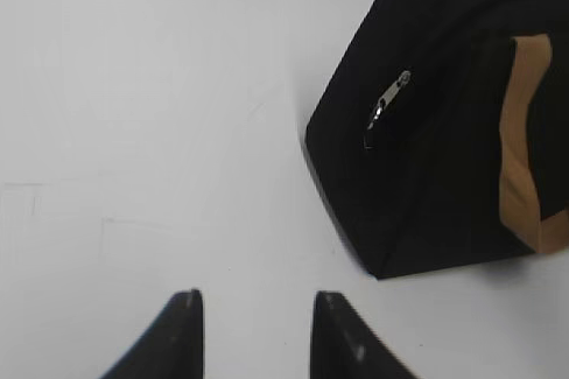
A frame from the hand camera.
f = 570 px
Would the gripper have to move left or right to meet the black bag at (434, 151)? right
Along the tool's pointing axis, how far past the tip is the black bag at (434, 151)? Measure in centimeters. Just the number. 23.6
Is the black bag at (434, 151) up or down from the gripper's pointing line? down
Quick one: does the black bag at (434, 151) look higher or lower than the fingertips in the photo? higher
